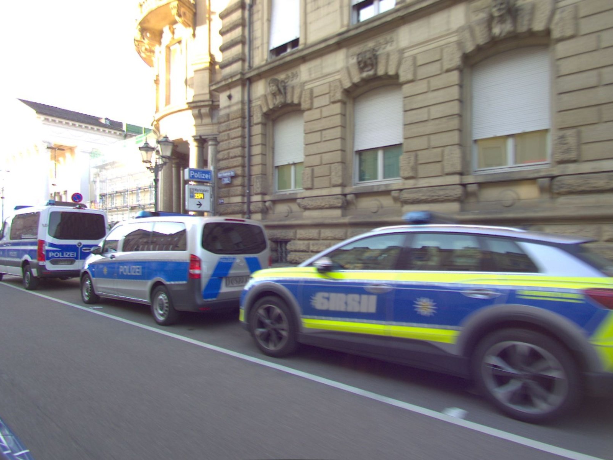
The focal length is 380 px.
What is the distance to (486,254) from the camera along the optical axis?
3490 mm

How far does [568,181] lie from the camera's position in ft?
26.8

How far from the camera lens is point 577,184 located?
8096mm

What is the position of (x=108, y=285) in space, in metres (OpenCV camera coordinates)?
(-3.96, 1.06, 7.50)

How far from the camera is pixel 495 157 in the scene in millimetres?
9713

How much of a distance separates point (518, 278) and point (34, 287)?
38.5 feet

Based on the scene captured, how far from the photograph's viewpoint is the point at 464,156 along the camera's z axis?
9654 mm

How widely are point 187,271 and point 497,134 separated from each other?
26.4ft

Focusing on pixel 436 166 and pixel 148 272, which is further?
pixel 436 166

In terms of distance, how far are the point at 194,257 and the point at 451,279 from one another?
3.84m

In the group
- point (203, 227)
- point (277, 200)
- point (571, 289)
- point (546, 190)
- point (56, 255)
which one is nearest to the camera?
point (571, 289)

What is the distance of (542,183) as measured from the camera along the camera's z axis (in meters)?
8.62

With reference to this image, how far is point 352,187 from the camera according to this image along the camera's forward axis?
11.9 m

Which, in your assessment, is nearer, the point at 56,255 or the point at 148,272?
the point at 148,272

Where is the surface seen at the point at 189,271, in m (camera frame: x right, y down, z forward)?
(-1.85, 0.63, 5.99)

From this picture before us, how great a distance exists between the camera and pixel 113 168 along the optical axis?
52751 millimetres

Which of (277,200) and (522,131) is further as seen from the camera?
(277,200)

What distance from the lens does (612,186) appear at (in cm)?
776

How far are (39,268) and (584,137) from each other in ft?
43.8

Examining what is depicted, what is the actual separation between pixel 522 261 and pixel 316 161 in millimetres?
9518

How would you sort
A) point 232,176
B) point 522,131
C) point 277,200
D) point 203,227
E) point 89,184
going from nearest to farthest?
point 203,227
point 522,131
point 277,200
point 232,176
point 89,184

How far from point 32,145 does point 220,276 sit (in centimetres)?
6717

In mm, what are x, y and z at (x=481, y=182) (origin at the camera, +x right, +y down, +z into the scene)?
(4254, -1126, 9489)
